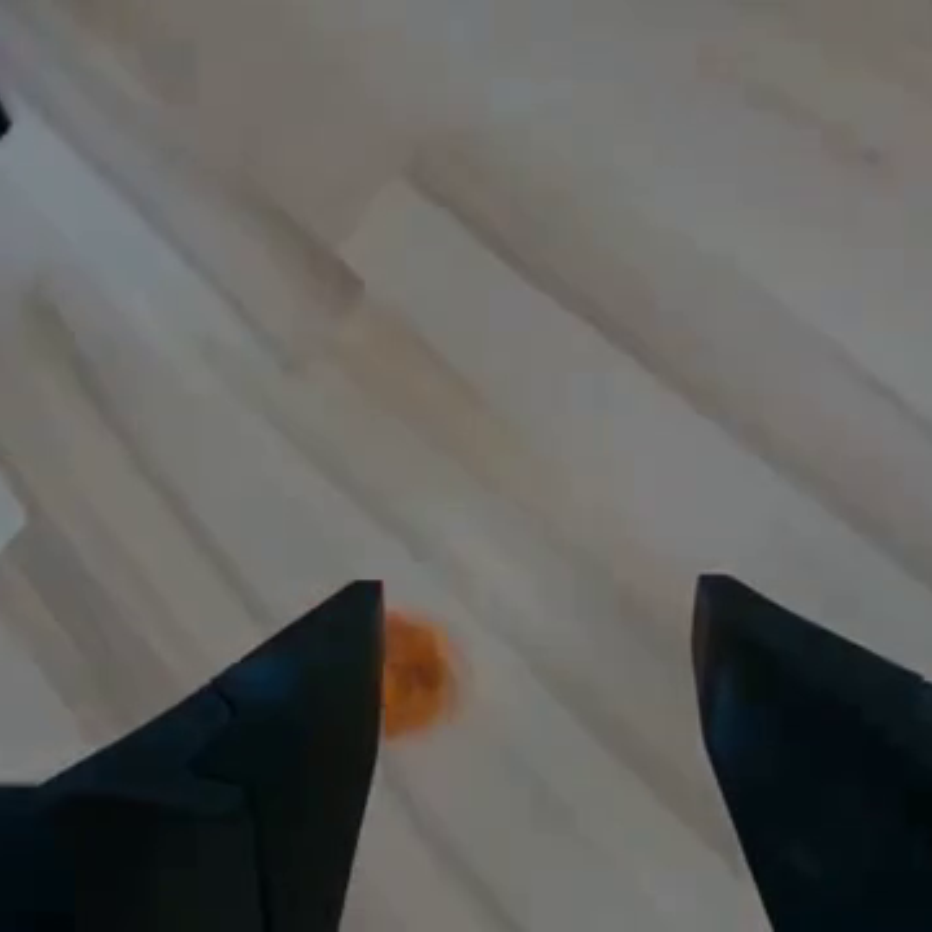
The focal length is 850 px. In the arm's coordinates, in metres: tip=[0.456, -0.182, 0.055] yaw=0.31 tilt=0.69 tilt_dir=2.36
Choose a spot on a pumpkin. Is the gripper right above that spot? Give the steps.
Pumpkin: at (412, 666)
Going straight down, the gripper lands at: (615, 636)
Gap right in the image ≈ -0.040 m
Gap up in the image ≈ -0.005 m
Image right, in the arm's axes = (cos(yaw), sin(yaw)) = (cos(0.31), sin(0.31)) = (0.952, 0.305)
Image up, in the arm's axes = (-sin(yaw), cos(yaw)) = (-0.305, 0.952)
Move = gap right * image right + gap up * image up = -0.040 * (0.952, 0.305) + (-0.005) * (-0.305, 0.952) = (-0.037, -0.017) m
Target = tip + move = (0.456, -0.182) + (-0.037, -0.017) = (0.419, -0.199) m
Distance to move = sqrt((-0.037)^2 + (-0.017)^2) = 0.041 m
Lined up (within 0.02 m)? 0.041 >= 0.02, so no
